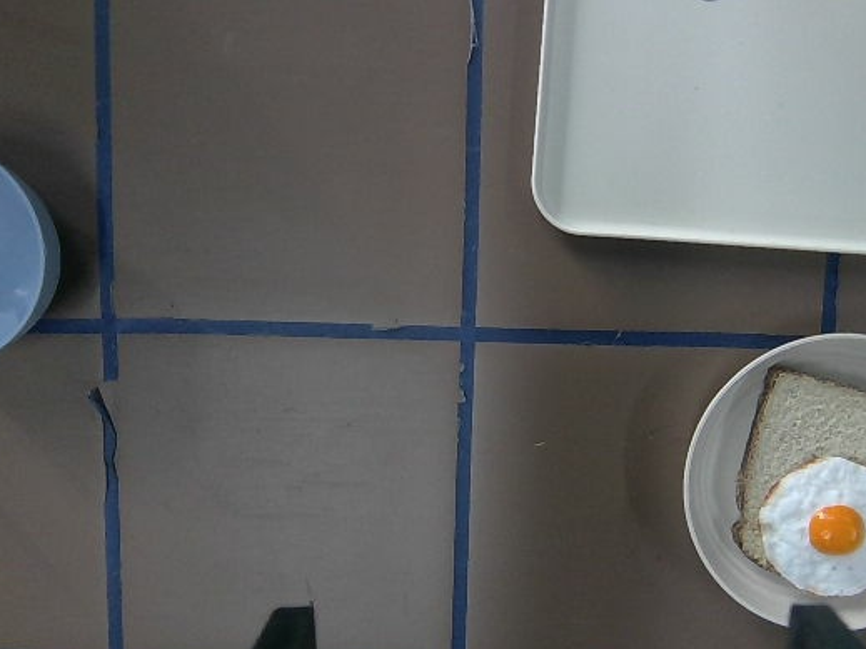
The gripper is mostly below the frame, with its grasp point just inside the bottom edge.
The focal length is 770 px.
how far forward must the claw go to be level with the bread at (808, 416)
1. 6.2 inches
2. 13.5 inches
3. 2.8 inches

2. 13.5 inches

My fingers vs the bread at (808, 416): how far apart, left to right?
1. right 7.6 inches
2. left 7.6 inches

1. right 7.6 inches

